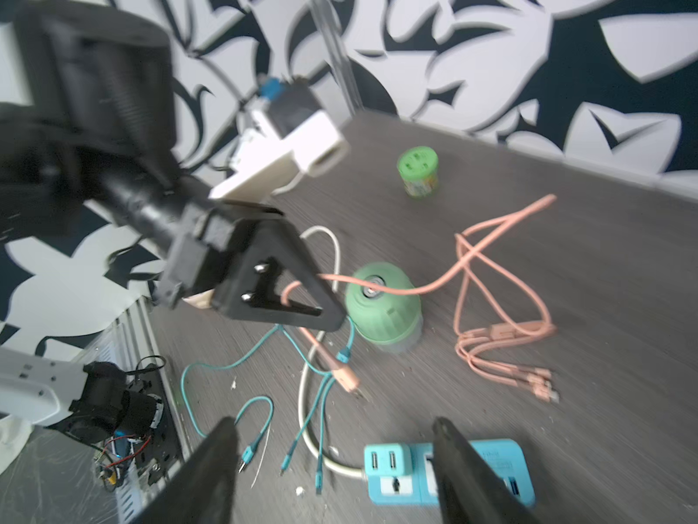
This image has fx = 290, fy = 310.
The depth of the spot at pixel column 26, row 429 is 59cm.
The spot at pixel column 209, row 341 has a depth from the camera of 56cm.
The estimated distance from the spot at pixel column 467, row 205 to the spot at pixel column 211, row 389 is 52cm.
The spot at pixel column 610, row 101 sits 40cm from the camera.
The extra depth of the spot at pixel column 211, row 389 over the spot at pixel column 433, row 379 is 12cm.
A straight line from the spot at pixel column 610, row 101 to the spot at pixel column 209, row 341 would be 73cm long.
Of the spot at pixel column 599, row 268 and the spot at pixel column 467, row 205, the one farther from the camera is the spot at pixel column 467, row 205.
